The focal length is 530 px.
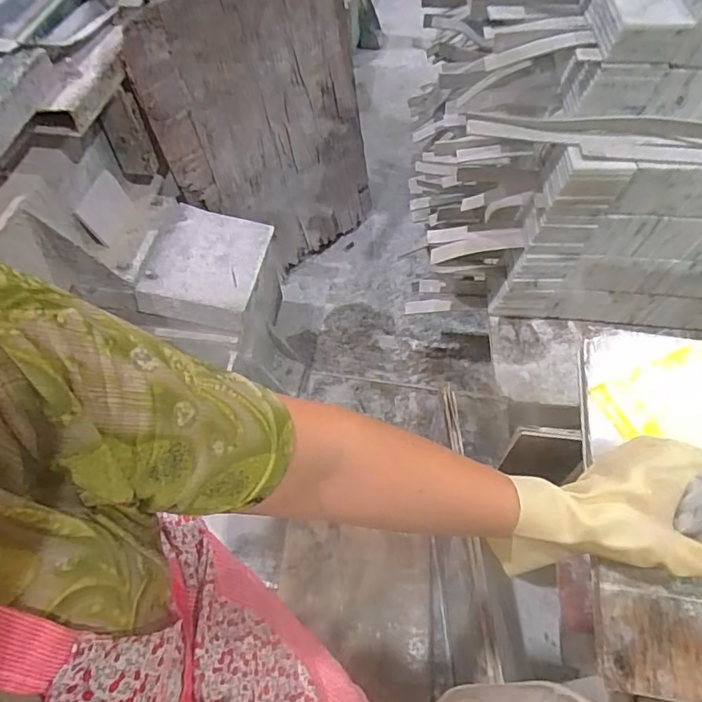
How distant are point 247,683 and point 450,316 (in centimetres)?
123.2

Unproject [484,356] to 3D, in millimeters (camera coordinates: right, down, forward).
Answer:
(360, 13, 1423)

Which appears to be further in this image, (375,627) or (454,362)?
(454,362)

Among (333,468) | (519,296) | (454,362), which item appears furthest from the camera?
(454,362)

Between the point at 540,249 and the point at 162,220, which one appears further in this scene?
the point at 162,220

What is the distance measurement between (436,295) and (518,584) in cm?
66.4

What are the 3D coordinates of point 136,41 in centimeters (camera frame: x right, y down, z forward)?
(-40.8, -59.2, 102.2)

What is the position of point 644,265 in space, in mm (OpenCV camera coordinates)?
(580, -168, 1022)

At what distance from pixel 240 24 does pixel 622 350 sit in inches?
40.65

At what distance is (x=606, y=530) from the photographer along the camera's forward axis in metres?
0.369

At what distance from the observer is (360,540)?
1175 millimetres

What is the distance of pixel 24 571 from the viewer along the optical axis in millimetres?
220

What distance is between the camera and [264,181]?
1411 mm

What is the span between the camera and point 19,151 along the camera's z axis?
97.4cm

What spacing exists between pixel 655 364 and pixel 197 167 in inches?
42.67

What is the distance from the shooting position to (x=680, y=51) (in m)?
0.778

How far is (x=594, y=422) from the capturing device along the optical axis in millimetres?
473

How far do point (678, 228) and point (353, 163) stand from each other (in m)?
0.911

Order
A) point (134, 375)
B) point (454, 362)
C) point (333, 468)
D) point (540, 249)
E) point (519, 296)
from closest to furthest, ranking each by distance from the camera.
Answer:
point (134, 375) → point (333, 468) → point (540, 249) → point (519, 296) → point (454, 362)

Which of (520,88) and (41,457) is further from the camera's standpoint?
(520,88)

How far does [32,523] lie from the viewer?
21.3 cm

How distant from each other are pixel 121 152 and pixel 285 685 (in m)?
1.105

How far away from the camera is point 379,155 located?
1901 mm
